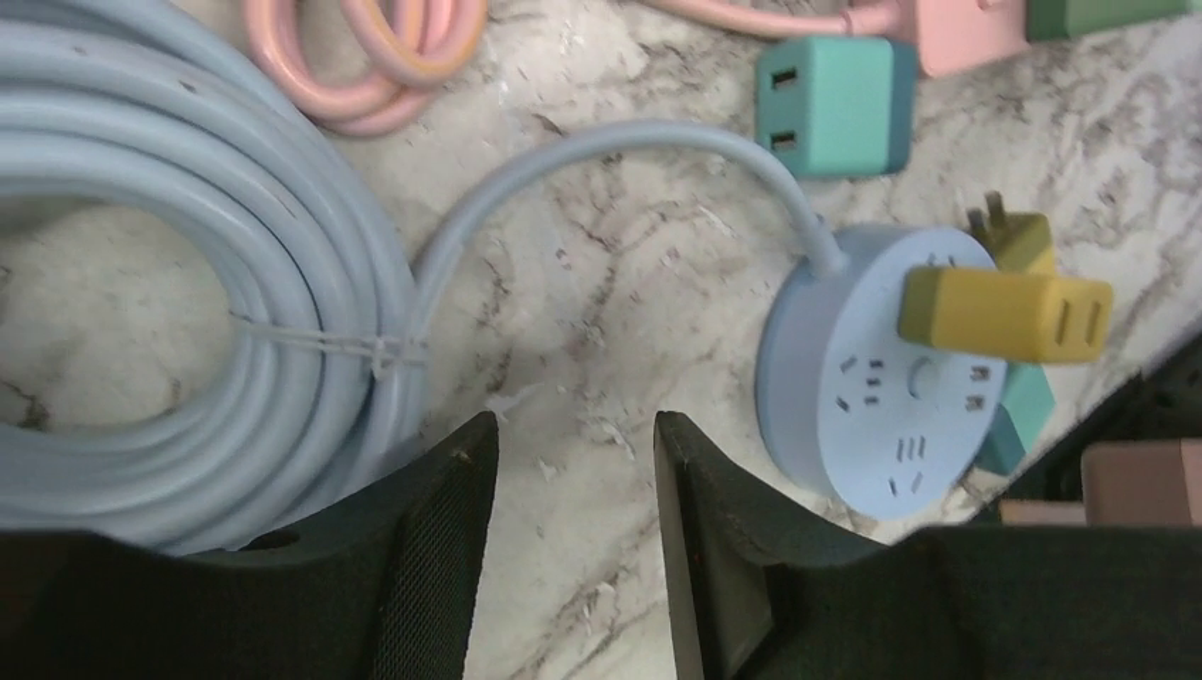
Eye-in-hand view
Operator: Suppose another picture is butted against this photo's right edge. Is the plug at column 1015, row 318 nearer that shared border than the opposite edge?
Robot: yes
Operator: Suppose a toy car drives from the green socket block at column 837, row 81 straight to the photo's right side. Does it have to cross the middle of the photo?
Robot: no
